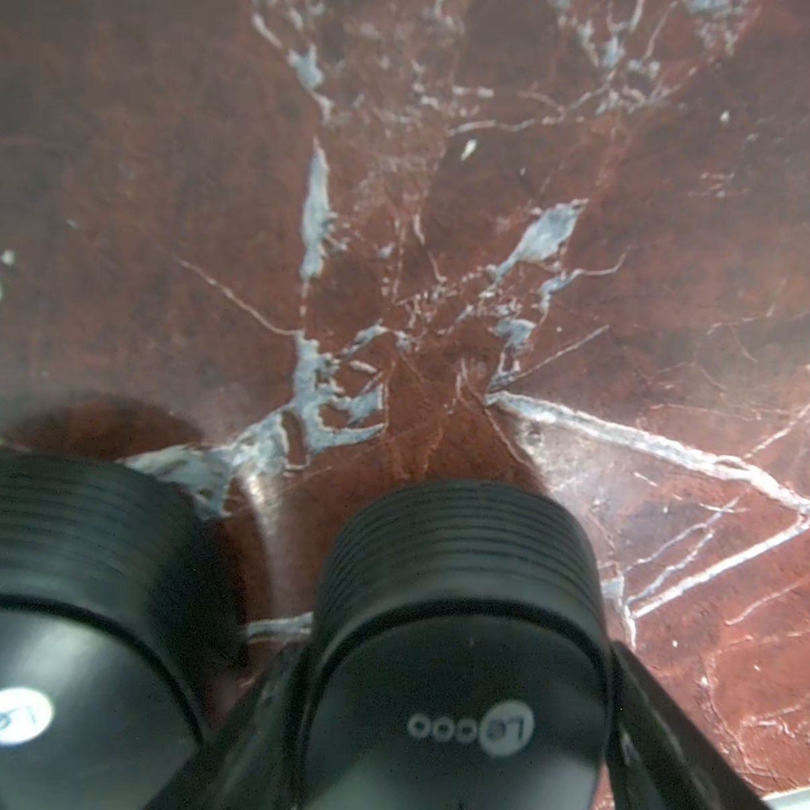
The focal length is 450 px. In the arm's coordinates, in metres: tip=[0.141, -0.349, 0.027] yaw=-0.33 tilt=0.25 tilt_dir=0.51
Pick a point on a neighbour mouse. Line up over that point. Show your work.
Neighbour mouse: at (1, 596)
Going straight down, the gripper lands at: (451, 659)
Gap right in the image ≈ -0.068 m
Gap up in the image ≈ 0.032 m
Image right, in the arm's axes = (cos(yaw), sin(yaw)) = (cos(-0.33), sin(-0.33)) = (0.946, -0.324)
Image up, in the arm's axes = (-sin(yaw), cos(yaw)) = (0.324, 0.946)
Move = gap right * image right + gap up * image up = -0.068 * (0.946, -0.324) + 0.032 * (0.324, 0.946) = (-0.054, 0.052) m
Goal = tip + move = (0.141, -0.349) + (-0.054, 0.052) = (0.087, -0.297) m
Distance to move = sqrt((-0.054)^2 + 0.052^2) = 0.075 m
Lined up before the move (within 0.02 m)? 0.075 >= 0.02, so no
